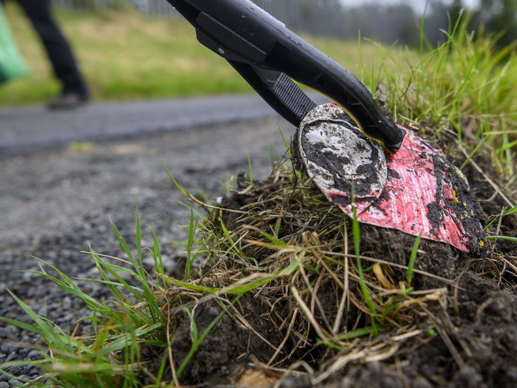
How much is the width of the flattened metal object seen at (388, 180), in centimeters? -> roughly 5.8 centimeters
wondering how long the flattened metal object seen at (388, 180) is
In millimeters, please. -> roughly 121 millimeters
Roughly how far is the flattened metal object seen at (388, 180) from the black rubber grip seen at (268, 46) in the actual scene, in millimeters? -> roughly 101 millimeters
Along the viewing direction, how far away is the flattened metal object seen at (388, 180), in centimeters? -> roughly 30.8 centimeters
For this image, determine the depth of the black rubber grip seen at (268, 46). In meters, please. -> roughly 0.297 meters
